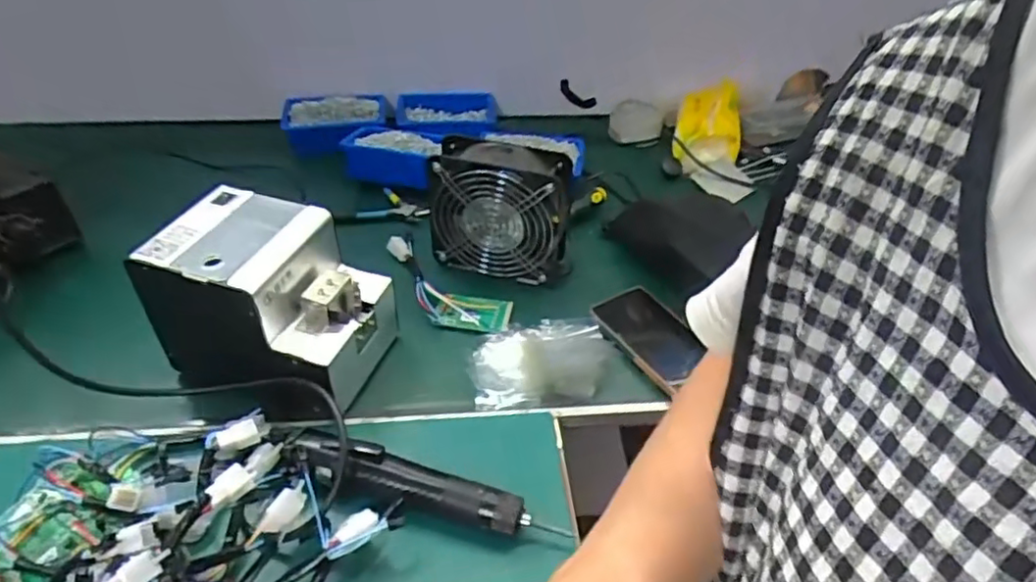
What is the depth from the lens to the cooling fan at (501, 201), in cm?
70.6
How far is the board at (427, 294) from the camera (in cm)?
71.1
